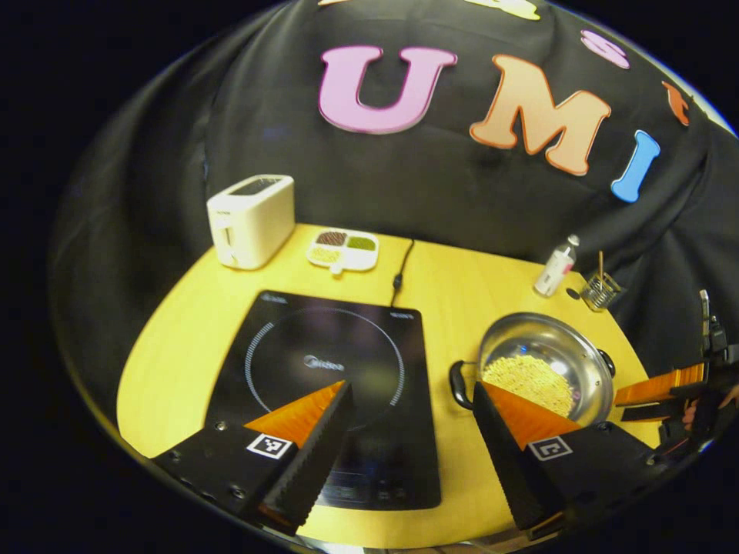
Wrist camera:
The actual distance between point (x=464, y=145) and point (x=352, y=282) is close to 16.5 inches.
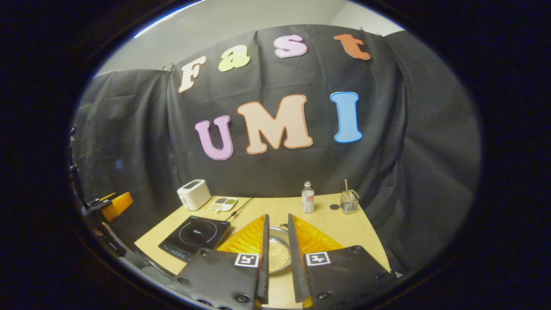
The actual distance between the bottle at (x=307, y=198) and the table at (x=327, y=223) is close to 6.9 inches.
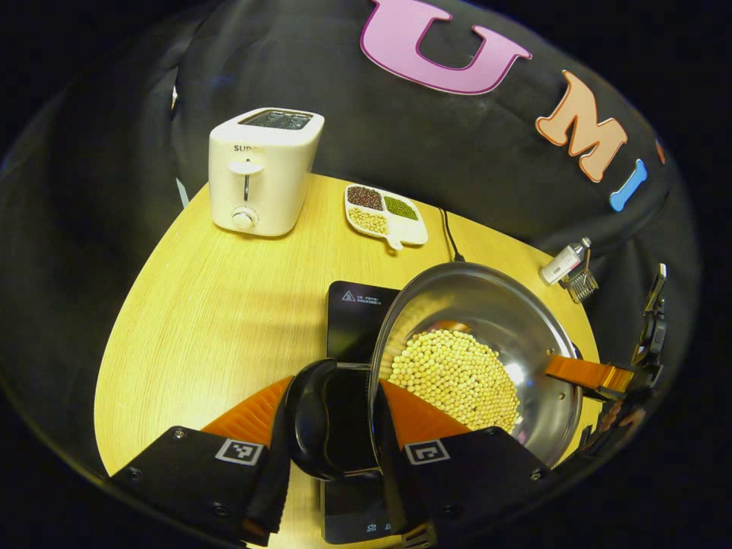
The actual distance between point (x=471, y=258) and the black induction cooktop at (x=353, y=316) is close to 13.8 inches.
